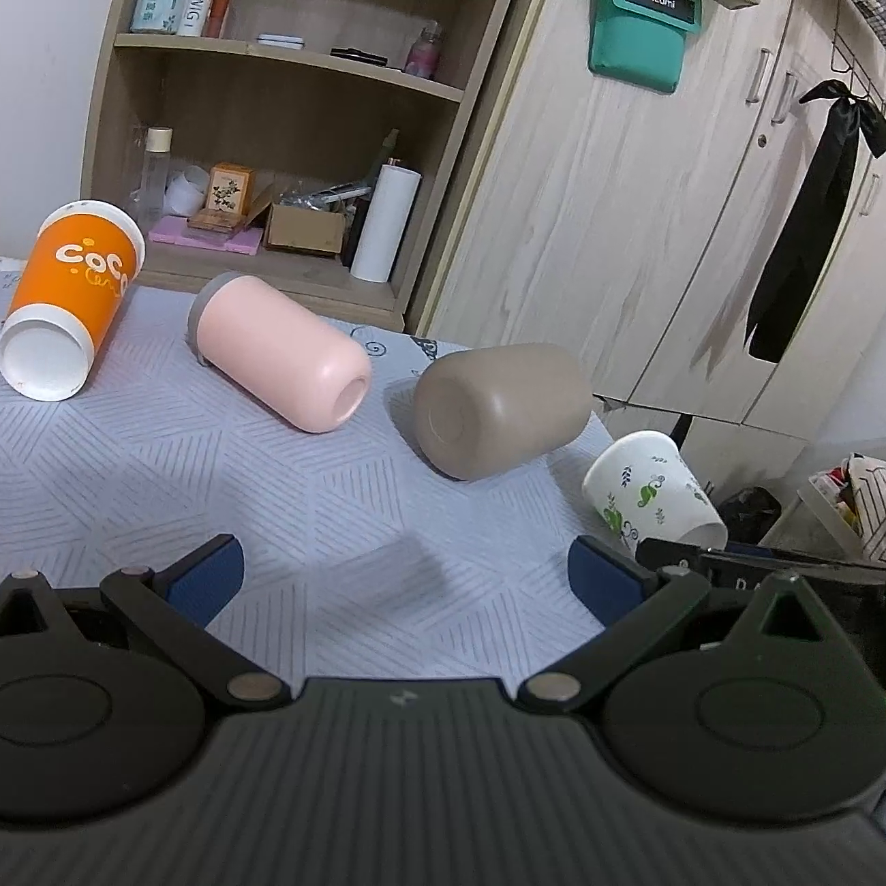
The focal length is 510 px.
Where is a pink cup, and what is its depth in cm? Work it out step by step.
Location: (281, 351)
Opposite edges: (249, 395), (305, 308)
Size in the image = √((305 - 249)² + (395 - 308)²) = 103 px
True size ≈ 5.9 cm
Depth = focal length · true size / size in the image = 510 · 5.9 / 103 = 29.2 cm
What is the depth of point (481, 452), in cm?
27.0
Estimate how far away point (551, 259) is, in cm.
61.9
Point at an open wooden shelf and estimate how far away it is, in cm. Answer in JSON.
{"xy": [271, 169], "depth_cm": 78.9}
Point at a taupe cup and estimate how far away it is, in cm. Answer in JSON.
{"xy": [499, 404], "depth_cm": 26.2}
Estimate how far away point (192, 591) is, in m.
0.11
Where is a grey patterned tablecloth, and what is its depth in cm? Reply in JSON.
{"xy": [52, 490], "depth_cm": 19.8}
